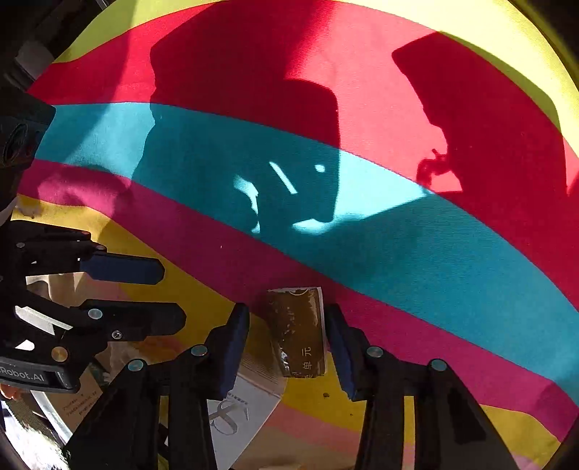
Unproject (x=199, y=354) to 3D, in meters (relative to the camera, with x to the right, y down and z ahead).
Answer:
(-0.033, 0.040, 0.073)

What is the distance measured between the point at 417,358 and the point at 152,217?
8.24 inches

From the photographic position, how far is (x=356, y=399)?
0.06 meters

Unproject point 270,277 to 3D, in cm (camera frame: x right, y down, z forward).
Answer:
(-0.9, 1.7, 13.0)

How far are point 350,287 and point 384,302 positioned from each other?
22 millimetres

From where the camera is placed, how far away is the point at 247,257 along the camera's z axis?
13.1 centimetres

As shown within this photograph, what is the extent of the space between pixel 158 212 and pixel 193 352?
4.44 inches

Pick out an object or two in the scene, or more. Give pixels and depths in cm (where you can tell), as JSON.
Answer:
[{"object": "striped cloth", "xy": [362, 217]}, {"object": "small gold-brown box", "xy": [297, 332], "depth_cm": 11.1}, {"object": "curly logo", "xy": [233, 406]}]

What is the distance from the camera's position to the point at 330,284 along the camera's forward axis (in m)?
0.12

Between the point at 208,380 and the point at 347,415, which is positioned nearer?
the point at 208,380

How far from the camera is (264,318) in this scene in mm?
133

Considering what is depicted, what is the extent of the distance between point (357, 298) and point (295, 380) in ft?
0.22

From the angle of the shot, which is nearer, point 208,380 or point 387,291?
point 208,380

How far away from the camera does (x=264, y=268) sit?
13.0 cm

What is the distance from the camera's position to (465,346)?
10.4 cm

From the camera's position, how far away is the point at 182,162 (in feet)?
0.42

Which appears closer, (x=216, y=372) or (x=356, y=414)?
(x=216, y=372)

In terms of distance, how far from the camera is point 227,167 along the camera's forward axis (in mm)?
122
